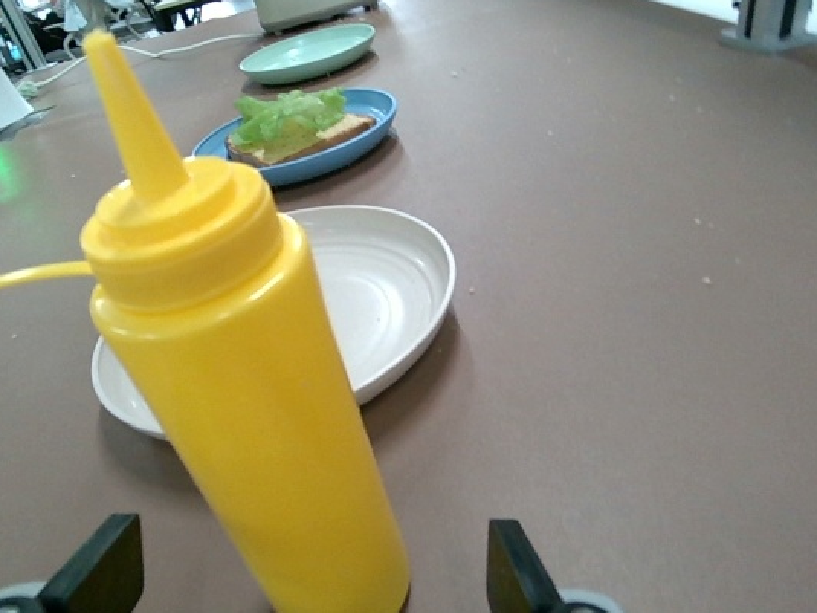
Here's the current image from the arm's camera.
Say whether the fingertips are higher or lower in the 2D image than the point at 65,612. Higher.
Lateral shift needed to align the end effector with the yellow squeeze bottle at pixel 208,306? Left by 17 mm.
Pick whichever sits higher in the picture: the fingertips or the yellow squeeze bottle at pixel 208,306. The yellow squeeze bottle at pixel 208,306.
